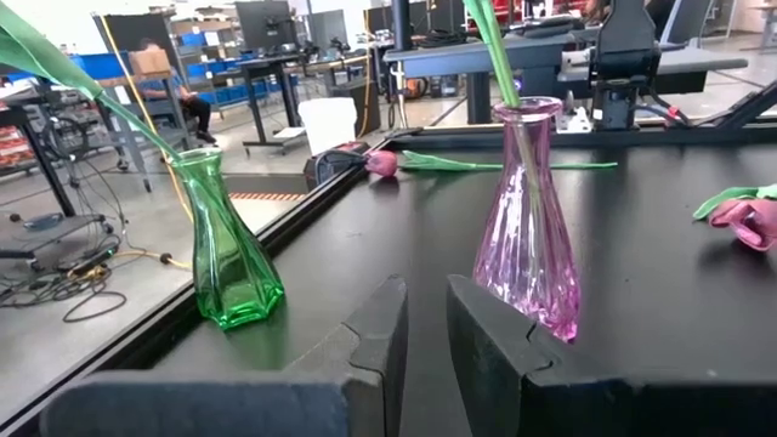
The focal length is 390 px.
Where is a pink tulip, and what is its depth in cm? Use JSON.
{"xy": [748, 216], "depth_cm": 30.8}
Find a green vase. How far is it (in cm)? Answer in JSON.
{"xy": [238, 285], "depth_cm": 29.7}
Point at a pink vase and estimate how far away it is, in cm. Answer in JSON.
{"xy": [525, 265], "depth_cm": 21.8}
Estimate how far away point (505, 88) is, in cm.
18.5
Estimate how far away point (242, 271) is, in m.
0.296
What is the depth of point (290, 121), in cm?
452.0
